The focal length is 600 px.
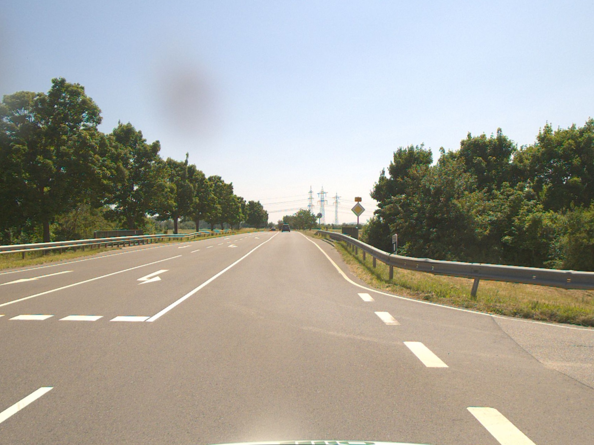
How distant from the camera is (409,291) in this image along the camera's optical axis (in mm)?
13929

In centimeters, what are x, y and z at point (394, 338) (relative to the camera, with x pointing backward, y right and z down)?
(-834, 135, 153)

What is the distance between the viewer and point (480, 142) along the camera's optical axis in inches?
1622

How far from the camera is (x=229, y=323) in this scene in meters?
9.51

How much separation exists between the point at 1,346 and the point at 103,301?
442cm

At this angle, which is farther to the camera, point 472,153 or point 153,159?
point 153,159

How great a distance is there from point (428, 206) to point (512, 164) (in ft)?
29.9

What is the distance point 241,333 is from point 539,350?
4.03 m

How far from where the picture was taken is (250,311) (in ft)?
35.8

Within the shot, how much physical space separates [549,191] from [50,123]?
1280 inches

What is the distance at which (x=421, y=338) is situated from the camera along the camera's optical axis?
841 centimetres

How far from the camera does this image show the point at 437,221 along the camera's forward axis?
38.1 m

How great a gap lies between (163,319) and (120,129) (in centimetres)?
4452

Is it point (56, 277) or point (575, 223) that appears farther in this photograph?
point (575, 223)

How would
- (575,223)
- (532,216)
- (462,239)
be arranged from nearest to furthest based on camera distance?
(575,223), (532,216), (462,239)

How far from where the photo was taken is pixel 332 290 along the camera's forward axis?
571 inches

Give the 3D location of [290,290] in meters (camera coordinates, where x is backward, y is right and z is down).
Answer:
(-14.44, -0.15, 1.56)

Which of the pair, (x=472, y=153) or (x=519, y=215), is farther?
(x=472, y=153)

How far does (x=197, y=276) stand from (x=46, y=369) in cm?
1168

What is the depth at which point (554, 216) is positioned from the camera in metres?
33.2

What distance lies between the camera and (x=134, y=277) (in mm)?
17211

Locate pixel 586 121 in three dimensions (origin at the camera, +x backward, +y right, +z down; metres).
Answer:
(-40.69, 19.61, -6.54)

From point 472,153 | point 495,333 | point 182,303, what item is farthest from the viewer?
point 472,153
